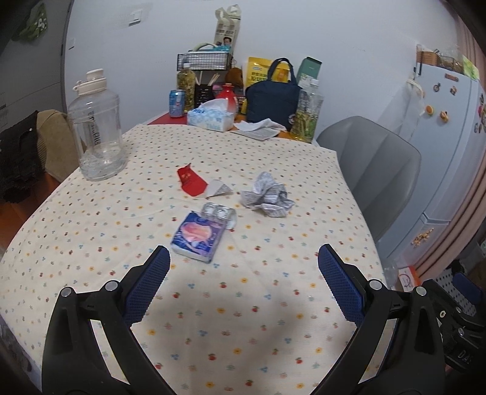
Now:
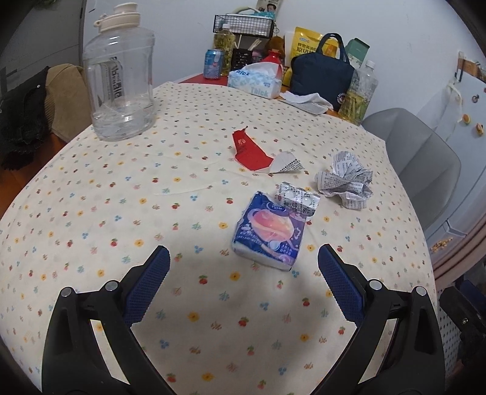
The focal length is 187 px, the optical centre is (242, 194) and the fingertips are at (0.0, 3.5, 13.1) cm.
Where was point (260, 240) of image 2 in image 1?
[186, 241]
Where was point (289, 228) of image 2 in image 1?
[207, 233]
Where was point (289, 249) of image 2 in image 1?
[205, 246]
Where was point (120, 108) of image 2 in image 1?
[99, 154]
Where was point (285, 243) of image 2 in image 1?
[202, 242]
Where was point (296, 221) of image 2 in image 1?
[214, 228]
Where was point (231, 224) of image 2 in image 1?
[172, 233]
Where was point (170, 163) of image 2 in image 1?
[136, 196]
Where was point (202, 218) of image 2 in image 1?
[155, 231]
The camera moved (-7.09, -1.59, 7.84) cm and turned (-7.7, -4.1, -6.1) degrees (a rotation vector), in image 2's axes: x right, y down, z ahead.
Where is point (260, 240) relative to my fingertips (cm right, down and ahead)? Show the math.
Match in image 1: (186, 241)
Lens distortion: too large to triangulate
Estimated depth ~ 14.5 cm
Right of the camera = (x - centre x) * depth / focal length = (260 - 242) * 14.5 / 187 = 1.4 cm
Down from the camera = (y - centre y) * depth / focal length = (240 - 194) * 14.5 / 187 = 3.6 cm
Offset = (right, down, depth) - fingertips = (1.4, 3.6, 14.5) - (0.0, 3.5, 13.1) = (1.4, 0.1, 1.4) cm
Would closing now pinch that exact spot? maybe
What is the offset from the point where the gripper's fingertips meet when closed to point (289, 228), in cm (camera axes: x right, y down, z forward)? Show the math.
Match in image 1: (207, 233)
Lens distortion: small
Without the rotation = (207, 233) rotated by (7.7, 4.1, 6.1) degrees = (219, 204)
Parallax in x = 219 - 289 = -70 px
Pixels from centre = 219 - 242 = -23 px
Depth = (focal length * move right - pixels from centre * move ahead) / parallax = (187 * (-7.09) - (-23) * 7.84) / (-70) = (-1325.83 - (-180.32)) / (-70) = -1145.51 / (-70) = 16.4 cm
Right of the camera = (x - centre x) * depth / focal length = (289 - 242) * 16.4 / 187 = 4.1 cm
Down from the camera = (y - centre y) * depth / focal length = (228 - 194) * 16.4 / 187 = 3.0 cm
Offset = (right, down, depth) - fingertips = (4.1, 3.0, 16.4) - (0.0, 3.5, 13.1) = (4.1, -0.5, 3.3) cm
Would closing now pinch that exact spot? no
